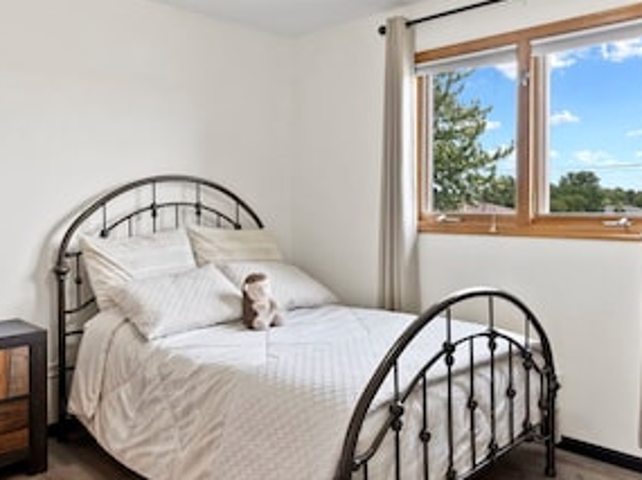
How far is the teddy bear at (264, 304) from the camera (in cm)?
302.0
